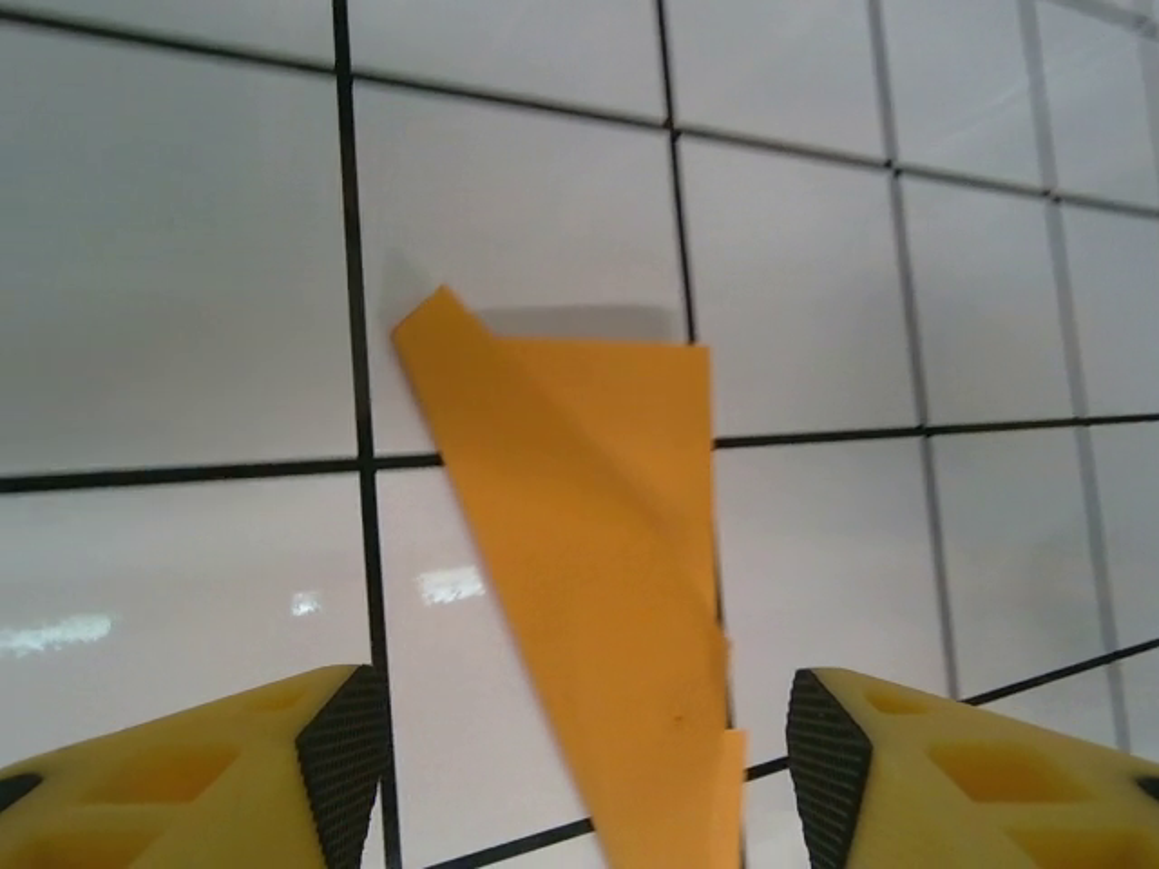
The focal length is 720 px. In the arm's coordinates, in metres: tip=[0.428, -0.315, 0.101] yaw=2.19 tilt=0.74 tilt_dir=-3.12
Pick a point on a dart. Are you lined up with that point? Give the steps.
Dart: pixel (589, 598)
Going straight down, the gripper lands at: (411, 622)
Error right in the picture ≈ 0.048 m
Error up in the picture ≈ 0.004 m
Picture right, in the arm's axes = (cos(yaw), sin(yaw)) = (cos(2.19), sin(2.19)) = (-0.580, 0.814)
Picture up, in the arm's axes = (-sin(yaw), cos(yaw)) = (-0.814, -0.580)
Move = error right × picture right + error up × picture up = 0.048 × (-0.580, 0.814) + 0.004 × (-0.814, -0.580) = (-0.031, 0.037) m
Target = tip + move = (0.428, -0.315) + (-0.031, 0.037) = (0.397, -0.278) m
Distance to move = √((-0.031)² + 0.037²) = 0.048 m
Lined up (within 0.02 m)? 0.048 ≥ 0.02, so no
